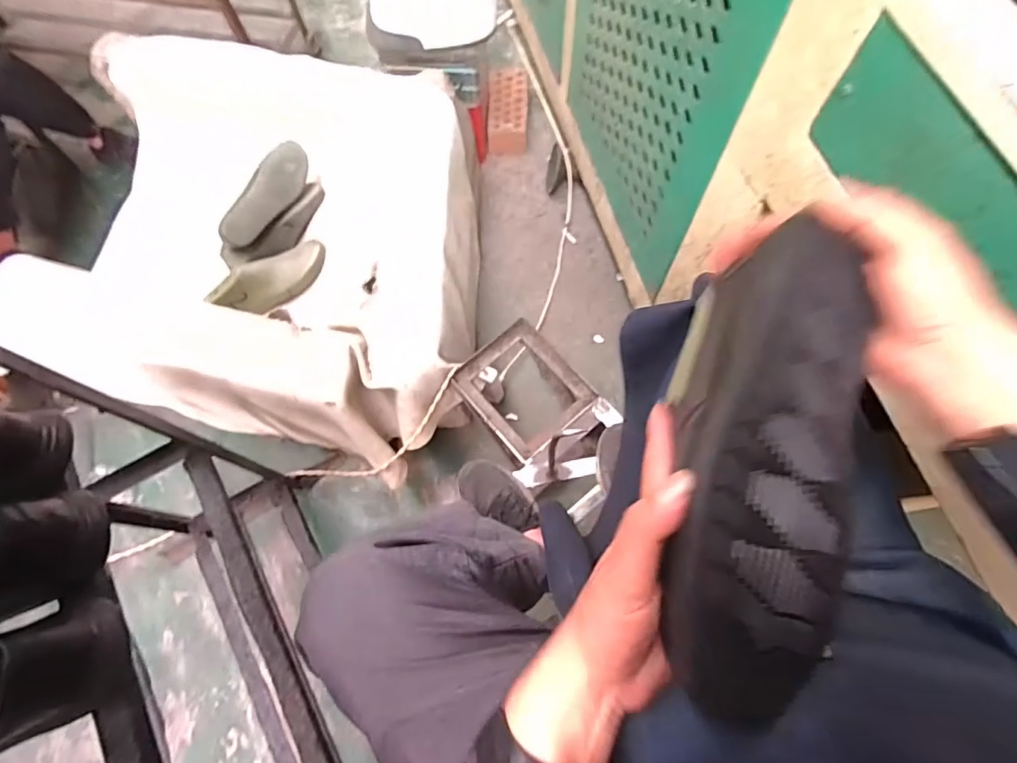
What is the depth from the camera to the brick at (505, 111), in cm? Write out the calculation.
Edge pixels: (507, 67), (507, 155)
Actual span across the line of sight ≈ 24.9 cm
Span in the image = 155 - 67 = 88 px
Focal length ≈ 520 px
Distance = focal length · actual span / span in the image = 520 · 24.9 / 88 = 147.1 cm
